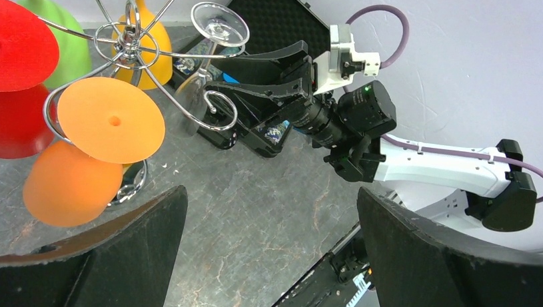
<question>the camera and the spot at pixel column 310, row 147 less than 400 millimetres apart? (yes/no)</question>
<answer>no</answer>
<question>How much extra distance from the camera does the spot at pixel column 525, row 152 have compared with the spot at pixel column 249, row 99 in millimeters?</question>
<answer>Close to 333 millimetres.</answer>
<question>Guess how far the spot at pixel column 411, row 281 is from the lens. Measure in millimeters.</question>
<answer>Roughly 88 millimetres from the viewpoint.</answer>
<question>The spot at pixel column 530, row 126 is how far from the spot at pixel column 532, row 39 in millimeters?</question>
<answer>Around 195 millimetres, point to point.</answer>
